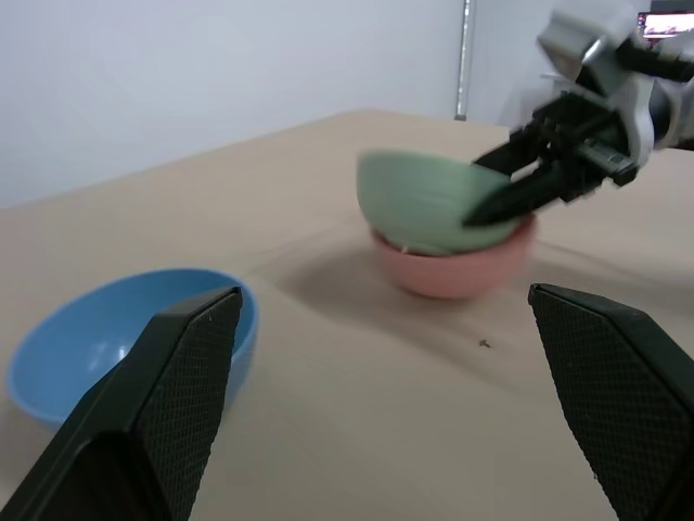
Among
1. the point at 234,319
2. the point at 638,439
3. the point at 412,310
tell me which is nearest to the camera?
the point at 638,439

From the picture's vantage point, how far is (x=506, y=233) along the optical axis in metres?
0.30

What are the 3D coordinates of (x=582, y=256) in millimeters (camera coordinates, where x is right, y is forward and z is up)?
(223, 402, 5)

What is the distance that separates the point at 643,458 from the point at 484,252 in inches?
9.72

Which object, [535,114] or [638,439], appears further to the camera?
[535,114]

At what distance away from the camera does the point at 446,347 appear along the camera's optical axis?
0.990 feet

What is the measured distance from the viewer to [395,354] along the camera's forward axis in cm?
30.0

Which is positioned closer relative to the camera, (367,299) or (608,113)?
(608,113)

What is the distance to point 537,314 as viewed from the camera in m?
0.10

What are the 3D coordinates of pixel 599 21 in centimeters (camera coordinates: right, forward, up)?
(13.7, 22.9, 13.1)

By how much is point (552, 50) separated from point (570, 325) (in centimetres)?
22.7

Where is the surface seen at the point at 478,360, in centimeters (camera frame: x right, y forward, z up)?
(8.9, 29.0, -6.7)

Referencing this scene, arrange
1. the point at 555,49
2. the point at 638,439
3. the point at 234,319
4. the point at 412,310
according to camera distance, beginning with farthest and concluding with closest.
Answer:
the point at 412,310, the point at 555,49, the point at 234,319, the point at 638,439

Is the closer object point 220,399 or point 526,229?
point 220,399

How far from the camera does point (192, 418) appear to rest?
72 millimetres

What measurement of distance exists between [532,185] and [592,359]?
220 millimetres

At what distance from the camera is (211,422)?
0.08 m

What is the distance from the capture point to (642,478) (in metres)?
0.07

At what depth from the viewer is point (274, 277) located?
0.40 meters

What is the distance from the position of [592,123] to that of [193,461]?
286 mm

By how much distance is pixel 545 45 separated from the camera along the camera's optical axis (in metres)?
0.25

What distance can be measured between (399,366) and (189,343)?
9.27 inches

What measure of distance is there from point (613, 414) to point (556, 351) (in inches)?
0.83
